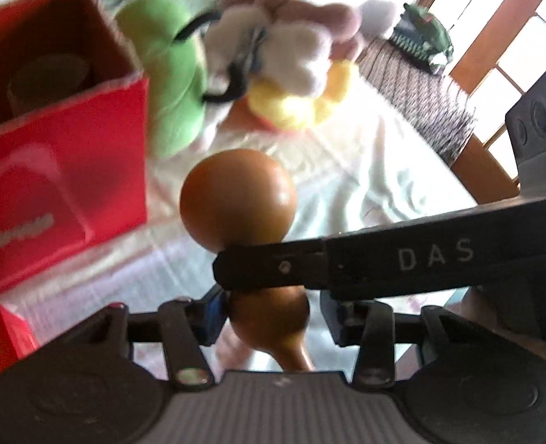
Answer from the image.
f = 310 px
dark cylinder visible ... yep
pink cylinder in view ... nope
